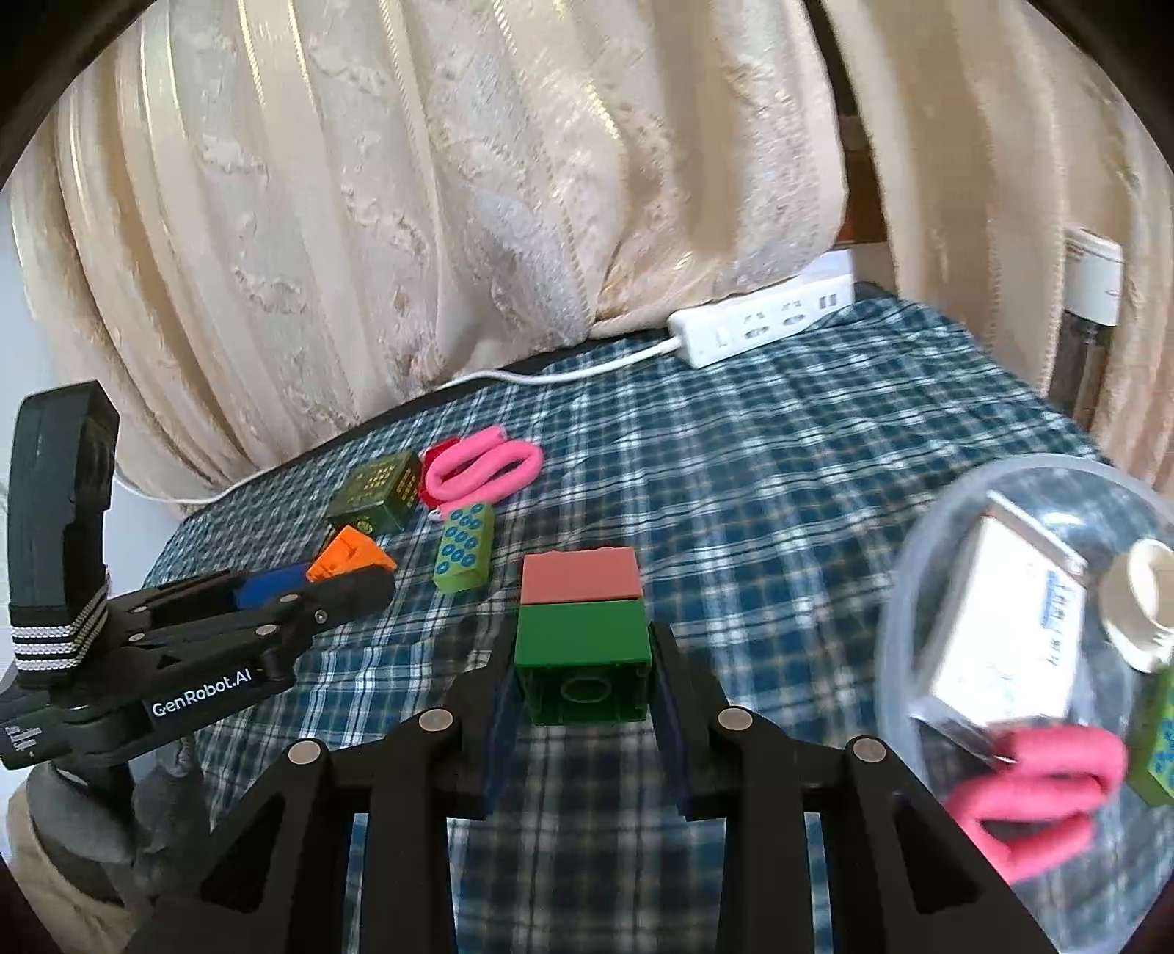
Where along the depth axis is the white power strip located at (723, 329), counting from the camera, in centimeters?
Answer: I'd say 33.7 cm.
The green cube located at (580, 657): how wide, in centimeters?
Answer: 3.1 cm or so.
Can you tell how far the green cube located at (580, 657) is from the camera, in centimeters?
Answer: I'd estimate 10.0 cm.
